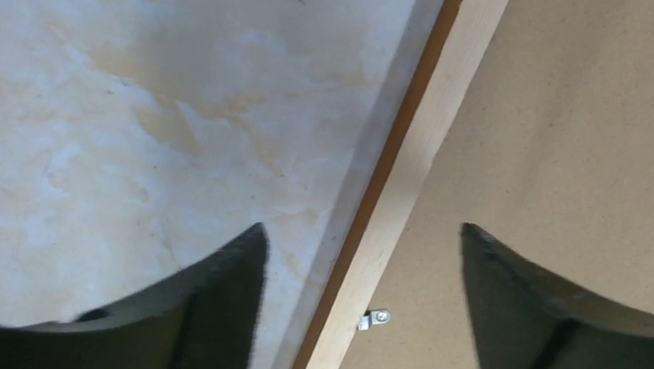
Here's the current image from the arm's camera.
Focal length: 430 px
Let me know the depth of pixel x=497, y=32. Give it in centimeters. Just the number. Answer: 15.8
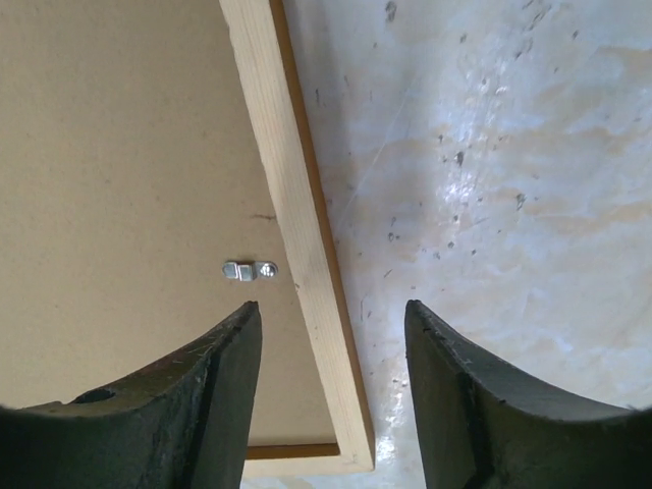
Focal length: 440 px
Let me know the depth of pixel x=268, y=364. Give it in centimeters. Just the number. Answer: 22.0
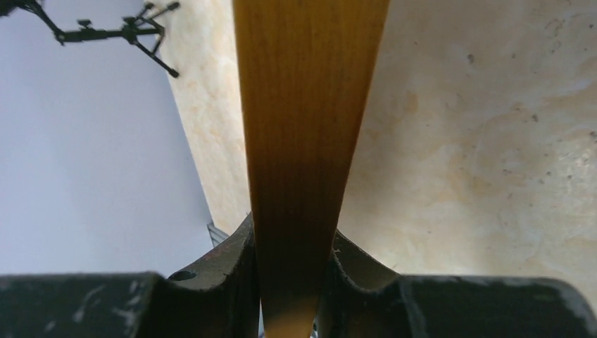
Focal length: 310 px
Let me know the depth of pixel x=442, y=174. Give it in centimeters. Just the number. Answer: 25.2
